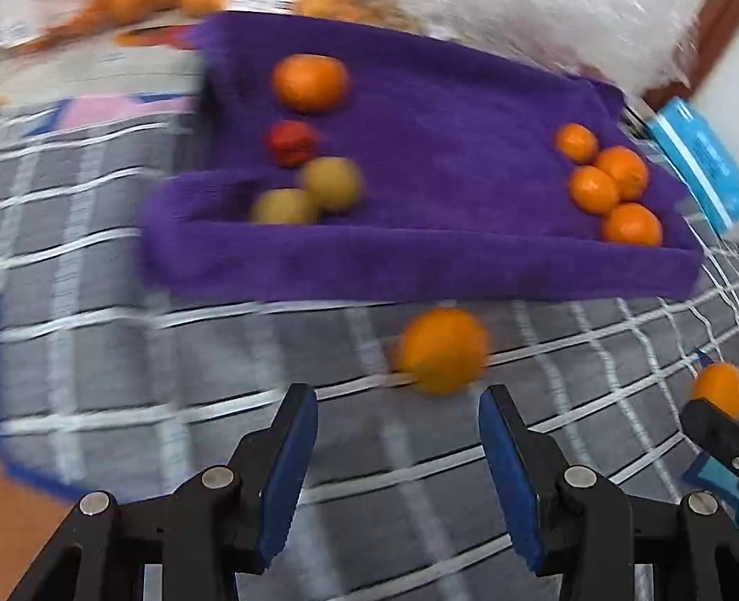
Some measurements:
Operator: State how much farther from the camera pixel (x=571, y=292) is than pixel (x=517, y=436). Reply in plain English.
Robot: Pixel (x=571, y=292) is 12.8 centimetres farther back.
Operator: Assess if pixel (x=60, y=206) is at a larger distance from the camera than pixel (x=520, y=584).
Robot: Yes.
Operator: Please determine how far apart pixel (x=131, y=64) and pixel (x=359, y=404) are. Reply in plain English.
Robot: That's roughly 27.3 centimetres.
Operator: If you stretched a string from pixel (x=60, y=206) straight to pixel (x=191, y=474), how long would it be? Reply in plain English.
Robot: Somewhere around 14.1 centimetres.
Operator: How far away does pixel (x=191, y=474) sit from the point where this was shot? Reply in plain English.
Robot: About 12.8 centimetres.
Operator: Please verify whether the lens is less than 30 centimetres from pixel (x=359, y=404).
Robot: Yes.
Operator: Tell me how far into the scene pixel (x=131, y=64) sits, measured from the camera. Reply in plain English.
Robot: Around 23.4 centimetres.
